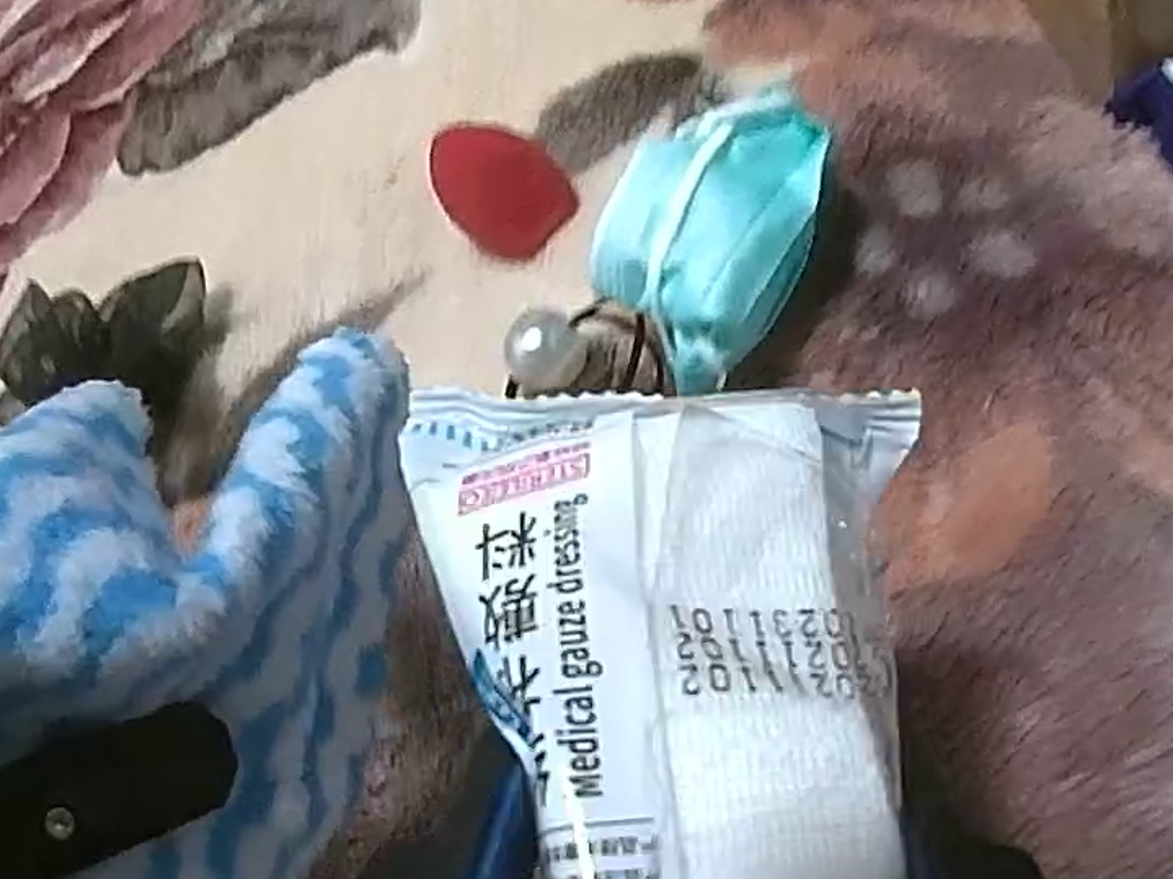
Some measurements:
How wide do my fingers need to spread to hold the teal mask? The teal mask: about 0.049m.
Out of the gauze packet and the teal mask, which is closer in? Closer: the gauze packet
